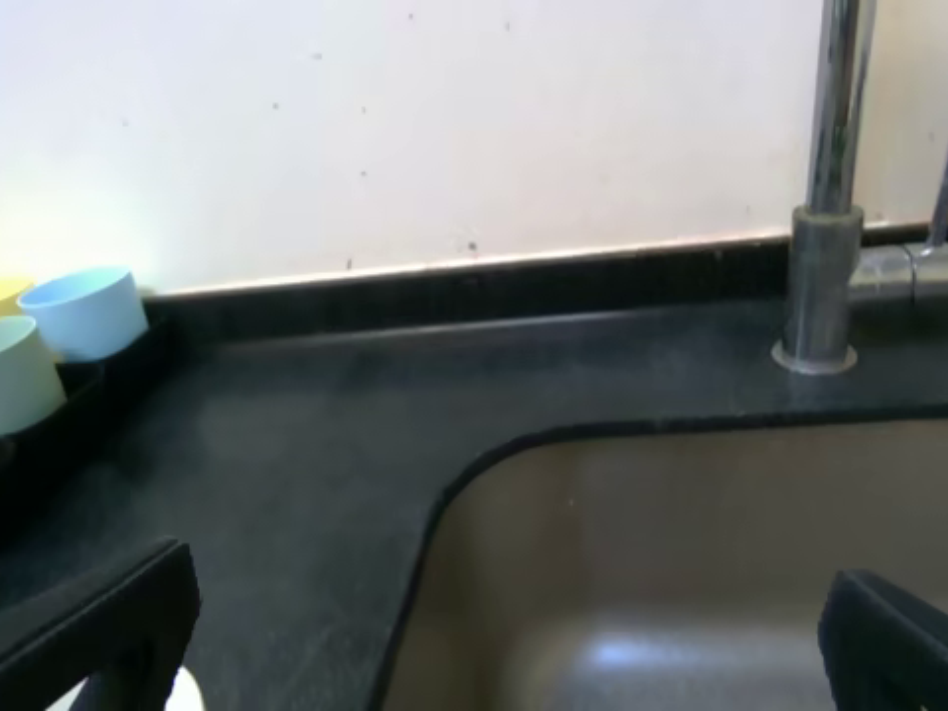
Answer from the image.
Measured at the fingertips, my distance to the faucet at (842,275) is 34.4 centimeters.
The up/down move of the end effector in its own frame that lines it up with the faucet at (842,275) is 5.5 centimeters down.
